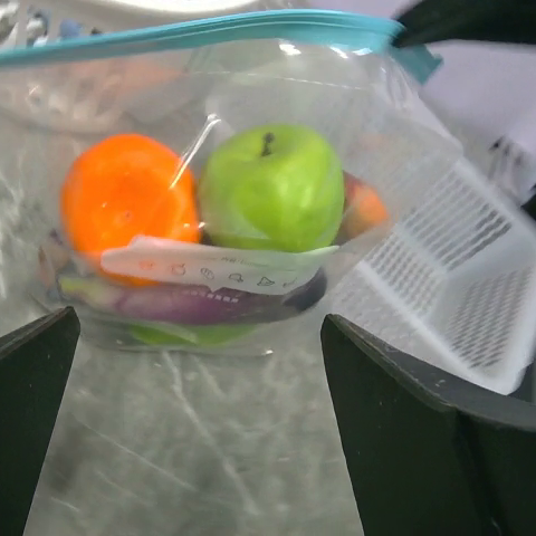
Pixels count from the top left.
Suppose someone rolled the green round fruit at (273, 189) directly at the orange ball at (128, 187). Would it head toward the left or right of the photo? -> Left.
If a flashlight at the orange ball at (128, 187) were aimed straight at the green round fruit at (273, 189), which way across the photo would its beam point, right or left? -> Right.
